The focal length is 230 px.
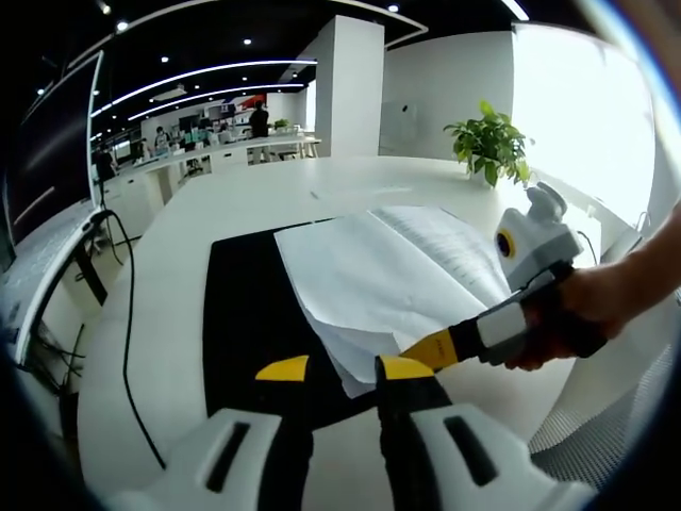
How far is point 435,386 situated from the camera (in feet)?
0.23

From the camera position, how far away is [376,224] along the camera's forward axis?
0.38 meters

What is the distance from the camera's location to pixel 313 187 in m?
0.59

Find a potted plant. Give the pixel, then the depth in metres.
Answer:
[484,143], 0.664 metres

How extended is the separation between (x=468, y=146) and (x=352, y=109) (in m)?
2.29

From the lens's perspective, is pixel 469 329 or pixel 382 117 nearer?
pixel 469 329

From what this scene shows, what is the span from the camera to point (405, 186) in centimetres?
63.9

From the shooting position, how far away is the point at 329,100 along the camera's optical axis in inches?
92.60

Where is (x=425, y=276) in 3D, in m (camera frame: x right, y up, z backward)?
(0.103, -0.026, -0.268)

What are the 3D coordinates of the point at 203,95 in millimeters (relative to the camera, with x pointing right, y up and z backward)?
(-3942, 4535, -4177)

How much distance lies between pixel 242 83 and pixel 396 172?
22.362 ft

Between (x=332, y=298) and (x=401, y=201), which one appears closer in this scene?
(x=332, y=298)

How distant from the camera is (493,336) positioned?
11.0 centimetres

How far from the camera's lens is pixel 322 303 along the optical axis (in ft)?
0.77

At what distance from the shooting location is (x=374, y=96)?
2.45 metres

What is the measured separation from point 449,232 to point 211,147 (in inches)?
119.08

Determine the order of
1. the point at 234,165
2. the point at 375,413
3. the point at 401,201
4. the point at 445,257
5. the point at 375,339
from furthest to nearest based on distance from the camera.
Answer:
the point at 234,165 > the point at 401,201 > the point at 445,257 > the point at 375,339 > the point at 375,413

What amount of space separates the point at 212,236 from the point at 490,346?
424mm
